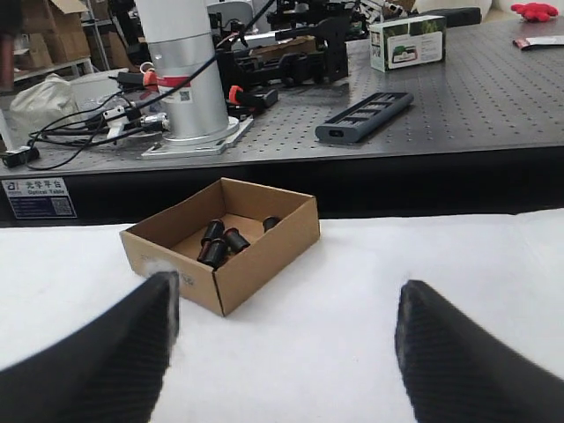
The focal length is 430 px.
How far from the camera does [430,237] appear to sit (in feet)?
1.455

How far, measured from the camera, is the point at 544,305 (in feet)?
1.096

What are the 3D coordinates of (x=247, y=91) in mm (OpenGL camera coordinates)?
(-84, 212, -902)

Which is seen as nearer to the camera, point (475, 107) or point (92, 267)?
point (92, 267)

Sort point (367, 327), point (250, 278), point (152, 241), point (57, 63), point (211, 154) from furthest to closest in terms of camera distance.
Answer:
point (57, 63), point (211, 154), point (152, 241), point (250, 278), point (367, 327)

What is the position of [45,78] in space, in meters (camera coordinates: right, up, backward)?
(-1.698, 0.797, -3.048)

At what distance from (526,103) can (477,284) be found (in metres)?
0.365

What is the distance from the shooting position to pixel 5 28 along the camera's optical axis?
228mm

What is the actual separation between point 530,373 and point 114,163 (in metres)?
0.640

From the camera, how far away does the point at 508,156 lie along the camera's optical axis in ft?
1.592

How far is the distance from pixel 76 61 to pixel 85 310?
3373 millimetres

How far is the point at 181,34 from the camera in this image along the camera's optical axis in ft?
1.938

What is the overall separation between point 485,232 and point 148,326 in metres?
0.408

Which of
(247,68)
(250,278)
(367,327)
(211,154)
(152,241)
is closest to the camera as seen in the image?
(367,327)

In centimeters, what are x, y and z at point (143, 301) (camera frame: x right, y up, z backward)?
(-3.3, -2.5, -9.9)

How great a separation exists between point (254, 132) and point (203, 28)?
0.167 m

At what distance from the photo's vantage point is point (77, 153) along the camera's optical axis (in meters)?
0.696

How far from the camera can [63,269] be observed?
49.3 centimetres

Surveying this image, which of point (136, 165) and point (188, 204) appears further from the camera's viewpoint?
point (136, 165)

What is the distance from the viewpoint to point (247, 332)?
14.03 inches

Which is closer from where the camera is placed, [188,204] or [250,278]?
[250,278]

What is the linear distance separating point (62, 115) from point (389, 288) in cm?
302.6

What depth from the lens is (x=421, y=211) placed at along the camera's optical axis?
1.747 ft
